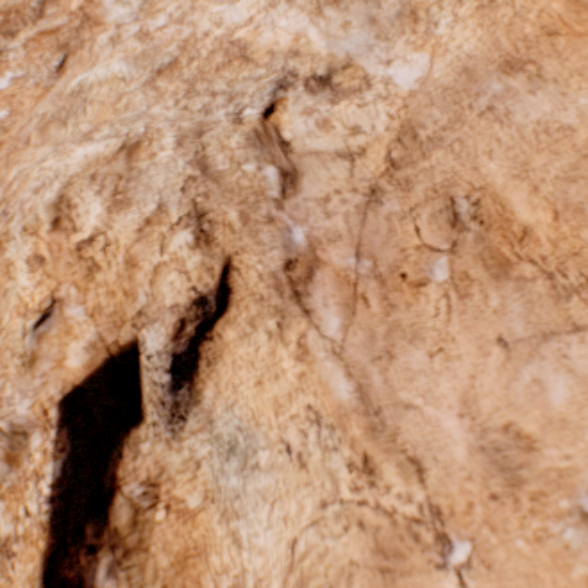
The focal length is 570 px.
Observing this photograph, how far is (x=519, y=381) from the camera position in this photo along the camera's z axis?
11427 millimetres

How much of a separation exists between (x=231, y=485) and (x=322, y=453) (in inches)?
102

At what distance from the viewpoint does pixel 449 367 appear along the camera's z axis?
38.8ft

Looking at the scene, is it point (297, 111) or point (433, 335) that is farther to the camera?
point (297, 111)

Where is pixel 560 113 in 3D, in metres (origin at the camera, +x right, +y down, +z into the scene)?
(6.75, -4.59, 13.77)

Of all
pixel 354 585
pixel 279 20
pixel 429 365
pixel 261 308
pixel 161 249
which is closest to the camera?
pixel 354 585

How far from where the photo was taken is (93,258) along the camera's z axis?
14.2m

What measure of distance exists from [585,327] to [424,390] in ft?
12.9

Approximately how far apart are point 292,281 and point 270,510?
4.78m

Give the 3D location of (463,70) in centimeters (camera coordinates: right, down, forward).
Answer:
(459, -604, 1475)

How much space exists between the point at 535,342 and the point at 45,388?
35.8 feet

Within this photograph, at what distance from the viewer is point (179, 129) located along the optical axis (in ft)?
51.4

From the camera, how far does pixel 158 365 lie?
13575 mm

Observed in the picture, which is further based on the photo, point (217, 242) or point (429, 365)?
point (217, 242)

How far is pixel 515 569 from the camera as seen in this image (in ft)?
30.7

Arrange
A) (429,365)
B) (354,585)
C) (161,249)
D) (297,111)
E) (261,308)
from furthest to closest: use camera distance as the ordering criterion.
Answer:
(297,111), (161,249), (261,308), (429,365), (354,585)

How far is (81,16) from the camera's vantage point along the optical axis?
22.5 m

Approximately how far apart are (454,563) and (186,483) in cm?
632

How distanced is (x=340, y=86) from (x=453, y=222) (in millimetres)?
5380

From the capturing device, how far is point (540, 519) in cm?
968

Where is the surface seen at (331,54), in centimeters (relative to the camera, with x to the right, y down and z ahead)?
(113, -712, 1643)

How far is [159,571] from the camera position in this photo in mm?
12998

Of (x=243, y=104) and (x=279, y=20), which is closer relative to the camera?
(x=243, y=104)
